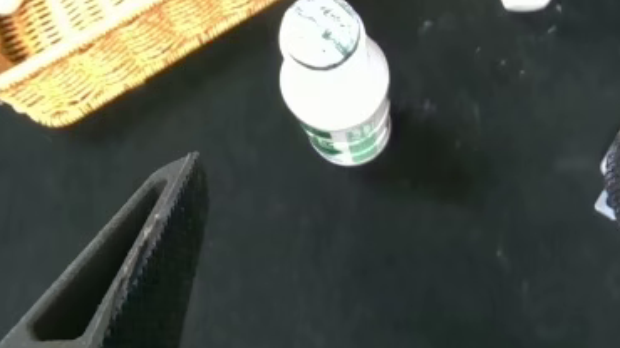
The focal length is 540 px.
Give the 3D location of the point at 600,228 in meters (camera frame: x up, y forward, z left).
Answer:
(-0.032, 0.304, -0.173)

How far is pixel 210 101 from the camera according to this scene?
14.38 inches

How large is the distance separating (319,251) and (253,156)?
0.245 feet

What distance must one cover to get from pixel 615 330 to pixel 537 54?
0.570ft

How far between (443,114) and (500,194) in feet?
0.20

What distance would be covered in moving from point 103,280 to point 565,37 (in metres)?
0.33

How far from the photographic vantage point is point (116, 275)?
90 millimetres

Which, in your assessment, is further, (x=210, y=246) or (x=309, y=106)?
(x=210, y=246)

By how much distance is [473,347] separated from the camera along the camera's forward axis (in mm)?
302

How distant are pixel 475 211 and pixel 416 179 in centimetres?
4.0

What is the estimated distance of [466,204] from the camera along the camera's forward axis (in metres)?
0.32

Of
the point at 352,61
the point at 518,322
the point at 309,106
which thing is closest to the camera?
the point at 352,61

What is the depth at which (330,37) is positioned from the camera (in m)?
0.21

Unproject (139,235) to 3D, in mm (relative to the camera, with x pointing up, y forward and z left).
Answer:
(-11, 98, 29)

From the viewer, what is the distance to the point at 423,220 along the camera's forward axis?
32.4cm

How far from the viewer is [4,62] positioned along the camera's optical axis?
36.9 centimetres

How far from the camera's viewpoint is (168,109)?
36.9 centimetres

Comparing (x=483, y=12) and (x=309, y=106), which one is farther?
(x=483, y=12)

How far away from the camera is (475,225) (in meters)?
0.32

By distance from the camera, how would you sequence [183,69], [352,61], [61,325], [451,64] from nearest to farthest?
1. [61,325]
2. [352,61]
3. [451,64]
4. [183,69]

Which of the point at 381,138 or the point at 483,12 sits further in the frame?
the point at 483,12

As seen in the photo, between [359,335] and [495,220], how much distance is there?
10.6cm

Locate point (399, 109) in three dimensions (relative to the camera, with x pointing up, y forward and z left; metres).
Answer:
(0.041, 0.343, -0.058)
